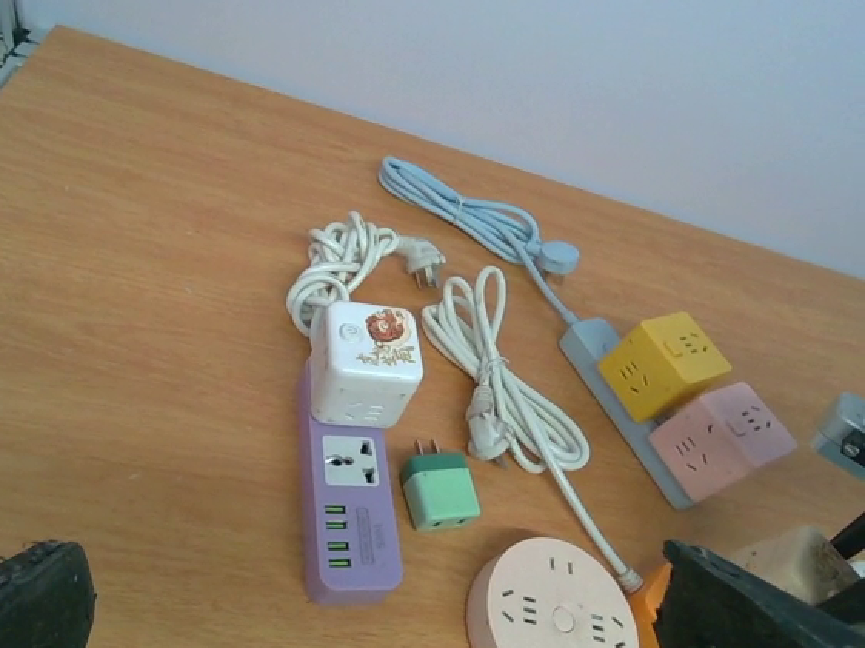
<question>which is smaller irl, the green adapter or the white cube at (367, 362)
[a] the green adapter [b] the white cube</question>
<answer>a</answer>
<question>Relative to the photo, should the white cube at (367, 362) be pushed down or up so it arrives at the green adapter?
[a] up [b] down</question>
<answer>b</answer>
<question>So if the white cube at (367, 362) were to go to where the purple strip at (350, 510) is, what's that move in the camera's left/right, up/down and forward/back?
[a] left by 10 millimeters / up by 86 millimeters / forward by 10 millimeters [b] left by 10 millimeters / down by 86 millimeters / forward by 10 millimeters</question>
<answer>b</answer>
